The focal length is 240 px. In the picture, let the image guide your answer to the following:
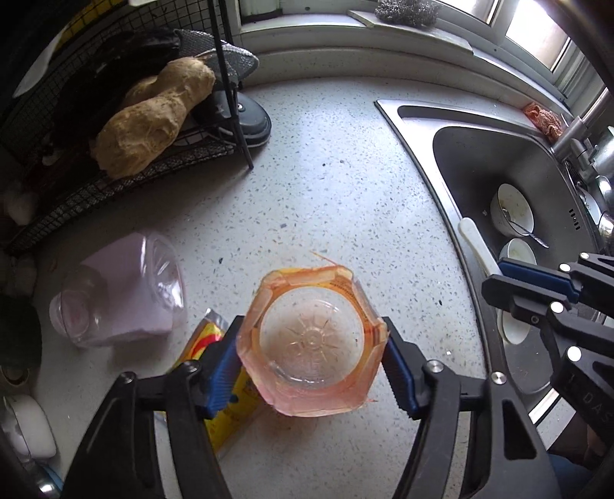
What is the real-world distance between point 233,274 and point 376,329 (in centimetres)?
10.0

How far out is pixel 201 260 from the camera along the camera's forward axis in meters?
0.15

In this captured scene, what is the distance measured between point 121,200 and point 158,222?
0.210ft

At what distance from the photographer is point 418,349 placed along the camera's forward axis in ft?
0.28

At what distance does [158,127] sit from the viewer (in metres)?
0.09

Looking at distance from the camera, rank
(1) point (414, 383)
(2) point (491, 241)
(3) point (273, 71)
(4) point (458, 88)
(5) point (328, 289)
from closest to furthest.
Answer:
(1) point (414, 383) < (5) point (328, 289) < (3) point (273, 71) < (4) point (458, 88) < (2) point (491, 241)

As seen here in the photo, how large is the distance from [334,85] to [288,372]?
0.29 meters

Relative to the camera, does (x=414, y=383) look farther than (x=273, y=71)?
No

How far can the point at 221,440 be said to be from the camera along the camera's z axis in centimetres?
11.0

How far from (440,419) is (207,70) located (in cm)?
20.0

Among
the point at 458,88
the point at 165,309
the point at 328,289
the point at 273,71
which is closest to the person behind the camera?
the point at 328,289

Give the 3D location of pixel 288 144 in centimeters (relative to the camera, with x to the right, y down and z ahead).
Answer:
(-2.0, -9.9, 18.5)

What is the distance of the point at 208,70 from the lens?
0.10 metres

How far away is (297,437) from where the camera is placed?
116 millimetres

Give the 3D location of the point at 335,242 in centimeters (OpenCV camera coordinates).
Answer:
(1.7, -1.1, 15.8)

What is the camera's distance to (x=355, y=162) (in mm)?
181

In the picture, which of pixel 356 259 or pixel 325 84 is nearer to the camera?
pixel 356 259

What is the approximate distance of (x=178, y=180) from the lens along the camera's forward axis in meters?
0.17

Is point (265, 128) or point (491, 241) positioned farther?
point (491, 241)

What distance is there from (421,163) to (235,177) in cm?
16.4

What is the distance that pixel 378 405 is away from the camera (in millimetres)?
125

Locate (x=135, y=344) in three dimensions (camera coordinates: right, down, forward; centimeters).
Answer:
(-13.1, 6.5, 12.8)

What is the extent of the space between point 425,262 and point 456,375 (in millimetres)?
105
